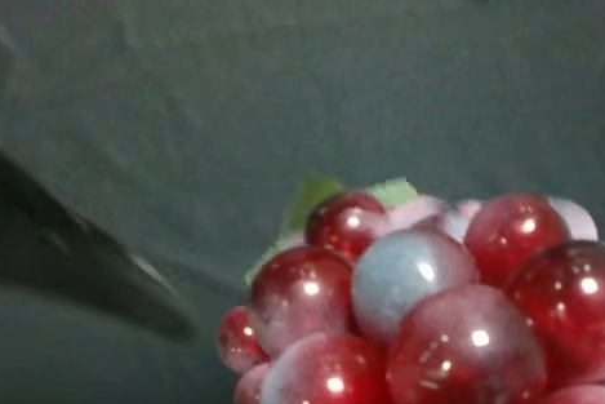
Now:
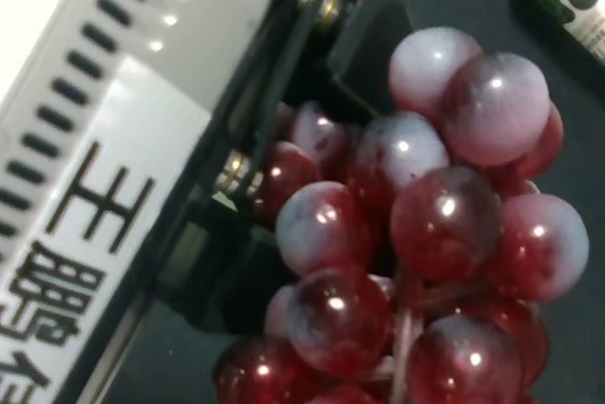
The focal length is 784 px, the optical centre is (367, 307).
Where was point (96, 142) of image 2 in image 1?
moved
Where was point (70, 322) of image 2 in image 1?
moved
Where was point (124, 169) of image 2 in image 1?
moved
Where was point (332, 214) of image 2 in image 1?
moved
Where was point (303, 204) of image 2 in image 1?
moved
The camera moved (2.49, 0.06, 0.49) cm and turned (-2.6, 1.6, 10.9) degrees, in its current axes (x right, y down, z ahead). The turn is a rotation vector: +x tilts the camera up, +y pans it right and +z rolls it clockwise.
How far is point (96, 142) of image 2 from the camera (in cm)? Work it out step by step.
In image 1: it moved, so can't triangulate
Depth ≈ 7.9 cm
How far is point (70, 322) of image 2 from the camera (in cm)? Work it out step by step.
In image 1: it moved, so can't triangulate
Depth ≈ 8.6 cm
